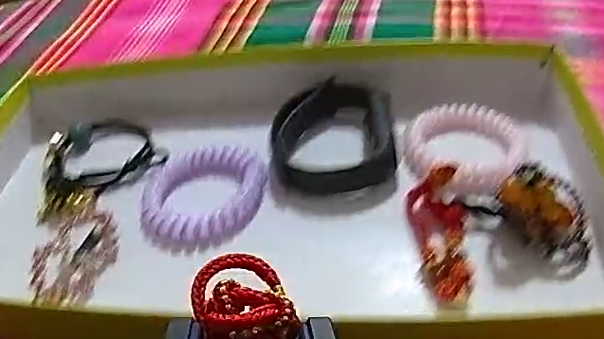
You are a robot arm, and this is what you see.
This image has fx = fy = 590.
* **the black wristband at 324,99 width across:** 5.2 cm
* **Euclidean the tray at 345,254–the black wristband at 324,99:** 8.6 cm
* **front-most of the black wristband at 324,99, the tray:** the tray
